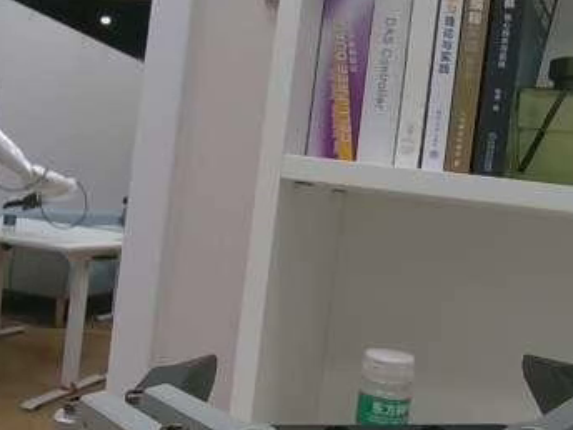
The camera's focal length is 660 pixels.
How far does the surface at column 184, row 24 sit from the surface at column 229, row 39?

5.4 cm

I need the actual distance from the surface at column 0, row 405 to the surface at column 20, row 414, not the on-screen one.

12.4 cm

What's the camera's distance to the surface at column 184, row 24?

76.9 cm

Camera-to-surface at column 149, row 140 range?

78.6 cm

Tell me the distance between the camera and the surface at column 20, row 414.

286.2 cm

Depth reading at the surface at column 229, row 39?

76.9 cm

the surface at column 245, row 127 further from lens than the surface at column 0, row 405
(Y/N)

N

